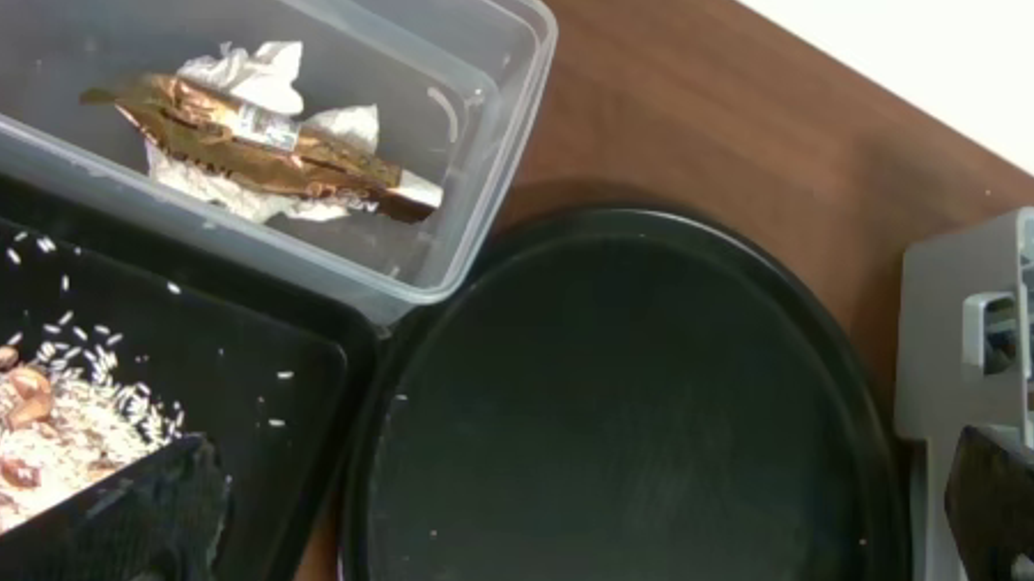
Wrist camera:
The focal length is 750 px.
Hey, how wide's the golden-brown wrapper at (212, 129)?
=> 3.8cm
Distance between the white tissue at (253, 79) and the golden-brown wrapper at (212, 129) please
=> 3.4cm
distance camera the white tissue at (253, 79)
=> 37.9cm
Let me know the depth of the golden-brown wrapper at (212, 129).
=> 36.5cm
